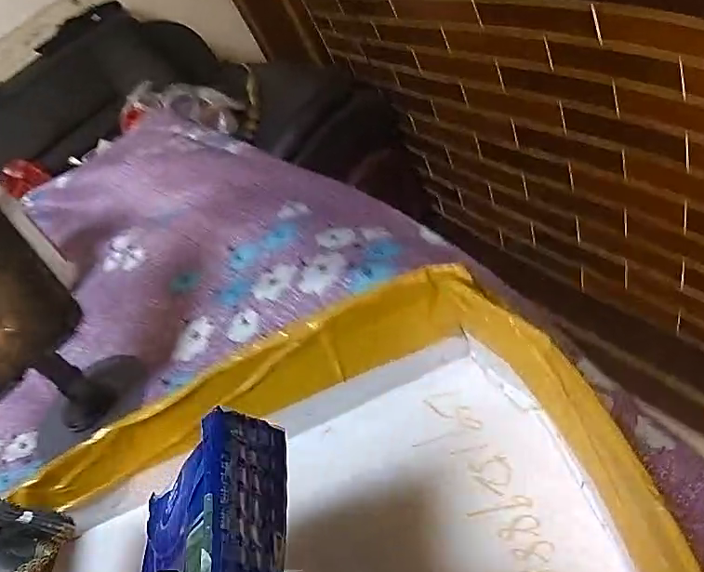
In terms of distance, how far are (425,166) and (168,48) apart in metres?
0.766

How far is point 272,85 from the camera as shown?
4.215ft

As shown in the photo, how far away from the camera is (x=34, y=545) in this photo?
5.19 inches

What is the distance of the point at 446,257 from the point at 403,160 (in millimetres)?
1000

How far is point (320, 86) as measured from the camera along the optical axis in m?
1.197

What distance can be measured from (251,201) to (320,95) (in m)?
0.880

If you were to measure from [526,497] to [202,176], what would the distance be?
0.352m

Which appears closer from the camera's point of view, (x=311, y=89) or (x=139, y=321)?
(x=139, y=321)

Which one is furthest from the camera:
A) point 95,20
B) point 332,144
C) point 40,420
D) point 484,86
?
point 95,20

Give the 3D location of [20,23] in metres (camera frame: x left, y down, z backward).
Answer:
(0.891, -0.854, -1.379)

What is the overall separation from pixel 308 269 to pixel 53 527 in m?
0.189

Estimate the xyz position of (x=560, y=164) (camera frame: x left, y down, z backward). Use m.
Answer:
(-0.340, -0.210, -0.876)

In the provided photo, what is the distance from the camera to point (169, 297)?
1.128 feet

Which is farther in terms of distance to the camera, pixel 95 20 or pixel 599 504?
pixel 95 20

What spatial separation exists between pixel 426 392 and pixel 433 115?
37.24 inches

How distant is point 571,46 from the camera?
0.701 metres

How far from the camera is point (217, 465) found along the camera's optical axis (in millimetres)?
120

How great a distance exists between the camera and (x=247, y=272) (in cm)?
32.1

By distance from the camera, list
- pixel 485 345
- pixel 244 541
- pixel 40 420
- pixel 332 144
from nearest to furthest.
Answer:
1. pixel 244 541
2. pixel 485 345
3. pixel 40 420
4. pixel 332 144

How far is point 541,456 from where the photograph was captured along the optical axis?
18.2 centimetres

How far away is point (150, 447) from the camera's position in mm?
218

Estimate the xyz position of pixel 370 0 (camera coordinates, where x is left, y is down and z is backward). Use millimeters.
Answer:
(-63, -543, -988)
